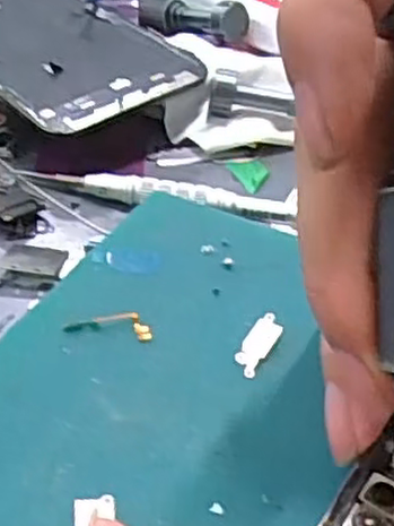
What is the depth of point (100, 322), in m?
0.22
